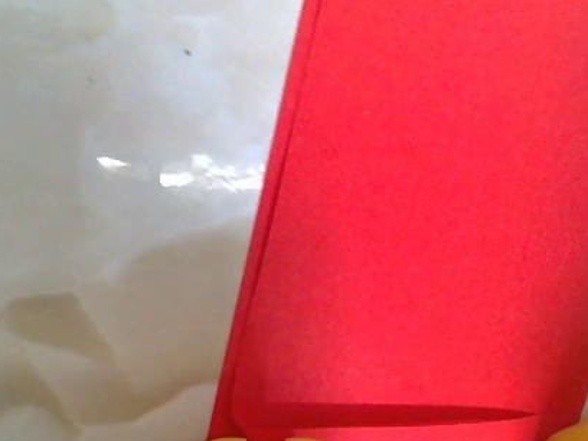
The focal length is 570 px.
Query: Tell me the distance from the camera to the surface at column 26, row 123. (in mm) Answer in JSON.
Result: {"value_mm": 68}
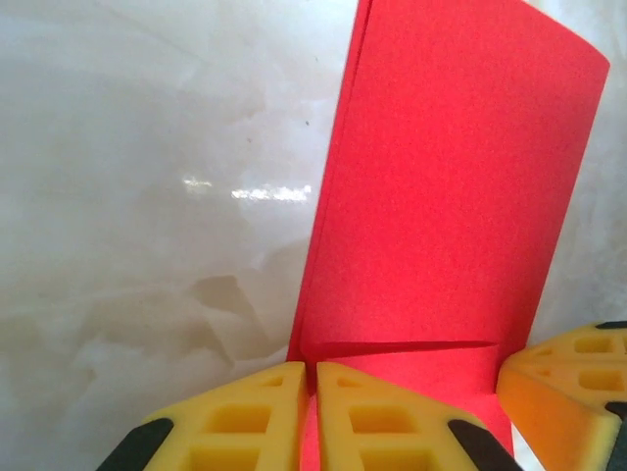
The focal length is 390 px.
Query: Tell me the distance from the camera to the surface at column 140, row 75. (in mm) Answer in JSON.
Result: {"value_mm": 65}
